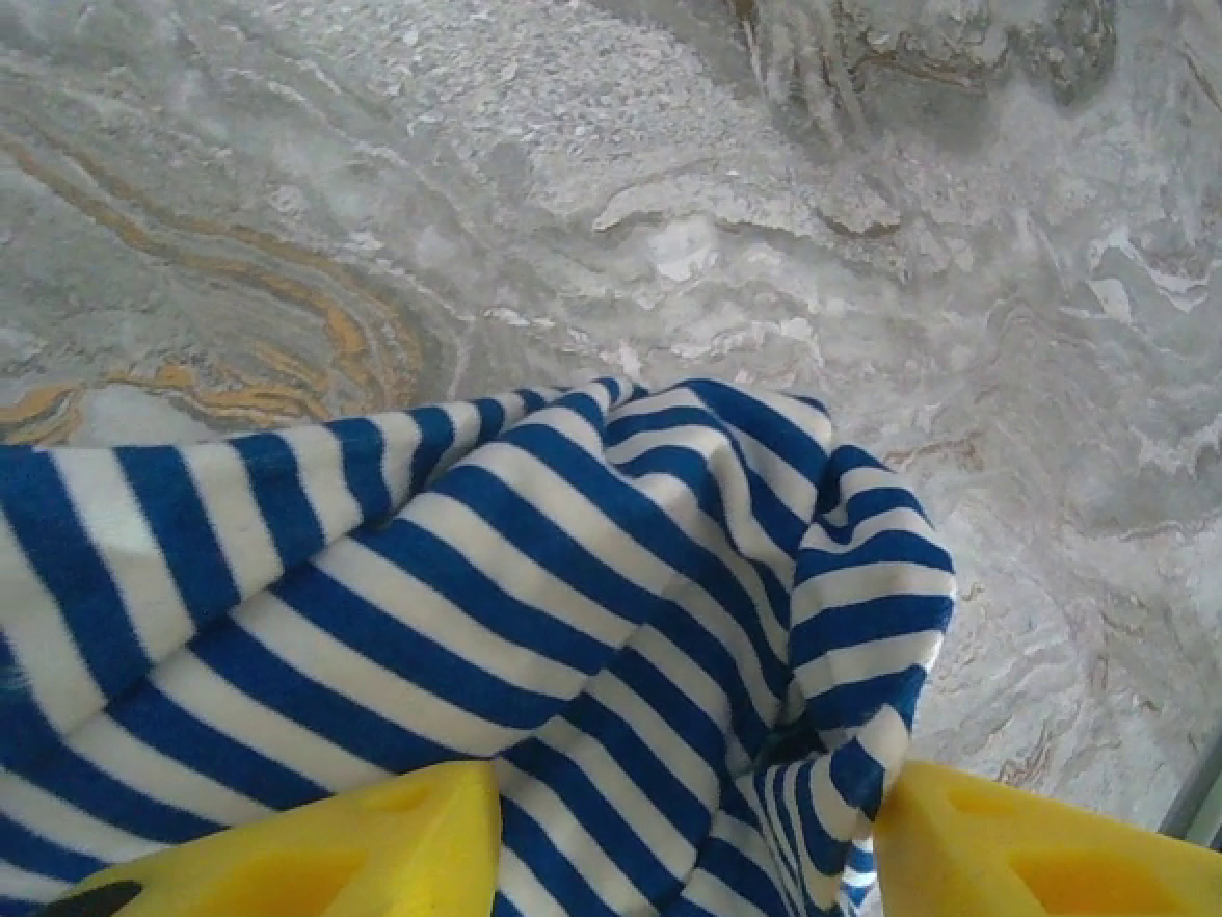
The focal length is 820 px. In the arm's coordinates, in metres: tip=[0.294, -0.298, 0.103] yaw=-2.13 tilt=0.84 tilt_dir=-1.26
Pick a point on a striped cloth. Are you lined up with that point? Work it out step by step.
Striped cloth: at (547, 649)
Where the gripper would land if lowered straight down: (582, 776)
Error right in the picture ≈ -0.013 m
Error up in the picture ≈ 0.018 m
Picture right, in the arm's axes = (cos(yaw), sin(yaw)) = (cos(-2.13), sin(-2.13)) = (-0.531, -0.848)
Picture up, in the arm's axes = (-sin(yaw), cos(yaw)) = (0.848, -0.531)
Move = error right × picture right + error up × picture up = -0.013 × (-0.531, -0.848) + 0.018 × (0.848, -0.531) = (0.022, 0.001) m
Goal = tip + move = (0.294, -0.298) + (0.022, 0.001) = (0.316, -0.297) m
Distance to move = √(0.022² + 0.001²) = 0.022 m
Lined up (within 0.02 m)? 0.022 ≥ 0.02, so no
